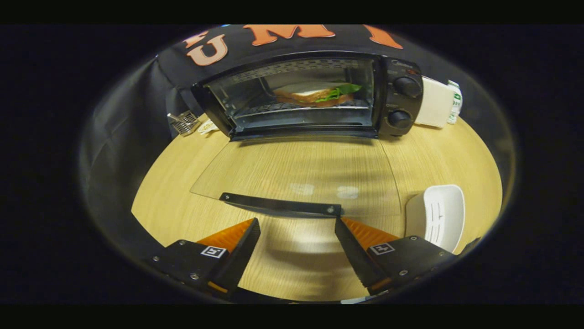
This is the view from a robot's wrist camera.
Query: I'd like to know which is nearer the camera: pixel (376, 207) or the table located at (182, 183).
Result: Pixel (376, 207).
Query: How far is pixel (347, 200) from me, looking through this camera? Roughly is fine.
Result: Approximately 190 millimeters.
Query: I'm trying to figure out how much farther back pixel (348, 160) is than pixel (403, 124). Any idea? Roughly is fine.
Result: Approximately 59 millimeters.
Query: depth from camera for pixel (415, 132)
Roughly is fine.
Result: Approximately 218 millimeters.
